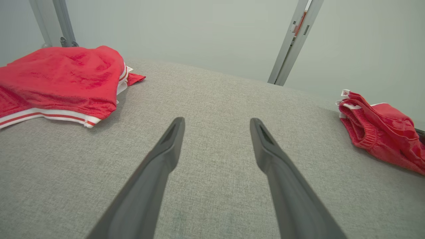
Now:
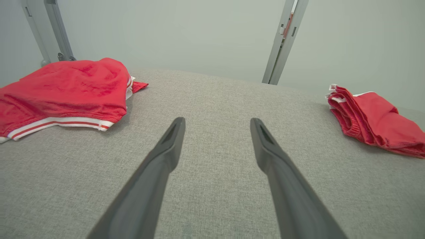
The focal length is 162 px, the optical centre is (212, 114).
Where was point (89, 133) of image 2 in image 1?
[74, 128]
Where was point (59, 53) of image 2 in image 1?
[61, 38]
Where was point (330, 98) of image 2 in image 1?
[341, 104]
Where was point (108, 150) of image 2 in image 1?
[92, 149]
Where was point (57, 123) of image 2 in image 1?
[42, 115]
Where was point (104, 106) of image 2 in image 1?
[91, 100]
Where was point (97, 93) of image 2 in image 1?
[85, 84]
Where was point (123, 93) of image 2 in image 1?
[114, 86]
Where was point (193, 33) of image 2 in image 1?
[200, 24]
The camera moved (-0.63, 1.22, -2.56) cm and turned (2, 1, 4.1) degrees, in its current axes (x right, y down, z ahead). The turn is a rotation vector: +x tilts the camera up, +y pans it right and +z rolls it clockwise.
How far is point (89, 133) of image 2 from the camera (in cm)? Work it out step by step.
Match in image 1: (74, 128)
Lens distortion: small
Without the rotation = (74, 128) rotated by (-2, -1, -4.1) degrees = (70, 144)
Disparity in x = 70 - 89 = -19 px
Pixels from centre = 70 - 212 = -142 px
Depth = (focal length * move right - pixels from centre * move ahead) / disparity = (162 * (-0.63) - (-142) * (-2.56)) / (-19) = (-102.06 - 363.52) / (-19) = -465.58 / (-19) = 24.5 cm
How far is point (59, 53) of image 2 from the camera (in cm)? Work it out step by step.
Match in image 1: (61, 38)
Lens distortion: too large to triangulate
Depth by eye ≈ 81.1 cm
